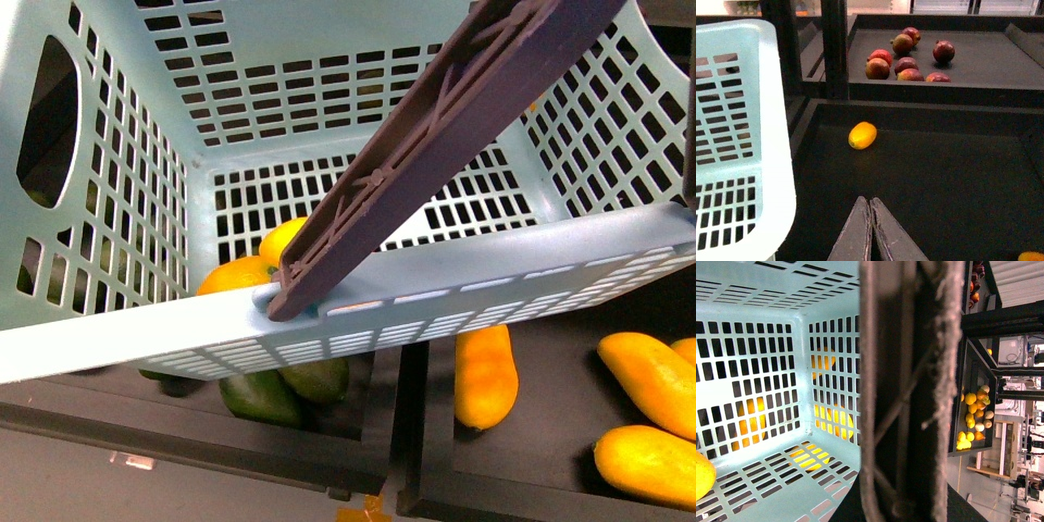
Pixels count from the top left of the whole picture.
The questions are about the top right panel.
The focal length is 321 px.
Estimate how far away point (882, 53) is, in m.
1.11
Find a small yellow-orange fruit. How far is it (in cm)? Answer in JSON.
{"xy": [862, 135], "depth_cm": 78.0}
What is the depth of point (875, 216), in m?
0.09
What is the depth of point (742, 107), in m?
0.39
